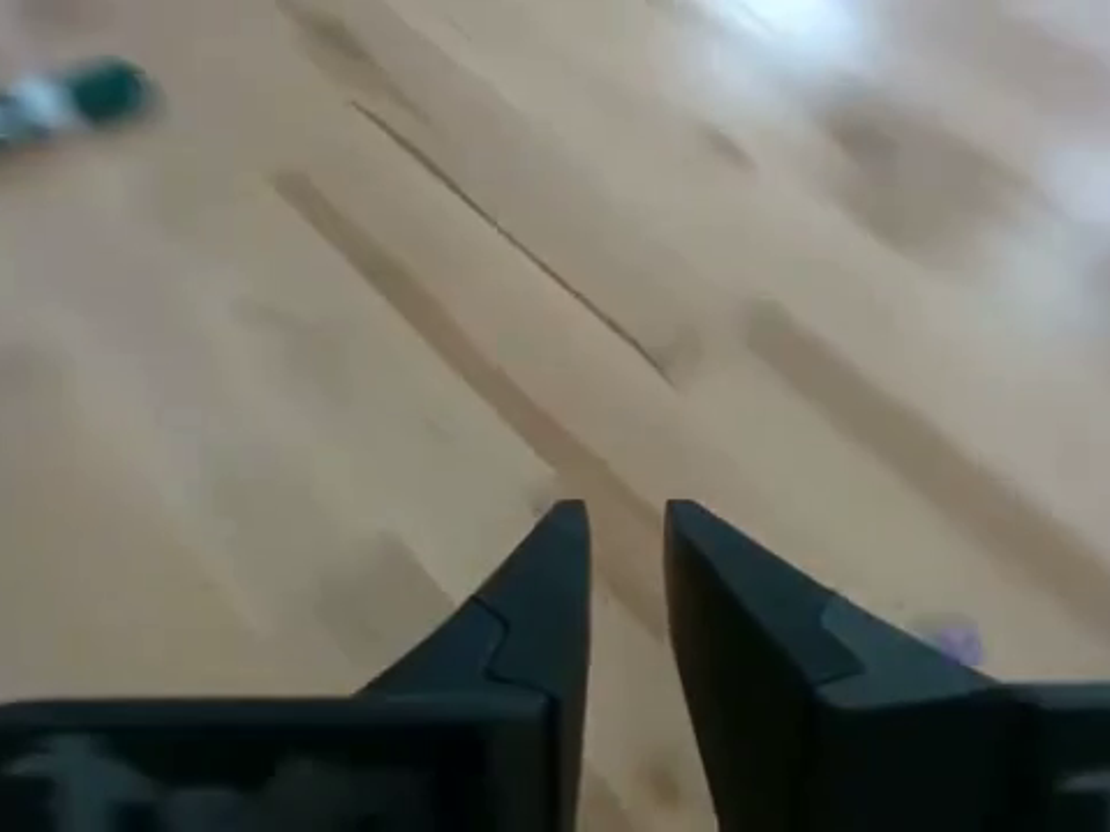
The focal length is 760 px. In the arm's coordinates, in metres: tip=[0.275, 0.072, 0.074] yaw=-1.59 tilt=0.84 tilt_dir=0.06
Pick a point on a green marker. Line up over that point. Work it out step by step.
Green marker: pixel (91, 95)
Where the gripper would land: (641, 646)
Error right in the picture ≈ -0.193 m
Error up in the picture ≈ 0.192 m
Picture right, in the arm's axes = (cos(yaw), sin(yaw)) = (cos(-1.59), sin(-1.59)) = (-0.019, -1.000)
Picture up, in the arm's axes = (-sin(yaw), cos(yaw)) = (1.000, -0.019)
Move = error right × picture right + error up × picture up = -0.193 × (-0.019, -1.000) + 0.192 × (1.000, -0.019) = (0.196, 0.189) m
Target = tip + move = (0.275, 0.072) + (0.196, 0.189) = (0.471, 0.261) m
Length of the move = √(0.196² + 0.189²) = 0.272 m
Already lined up (within 0.02 m)? 0.272 ≥ 0.02, so no
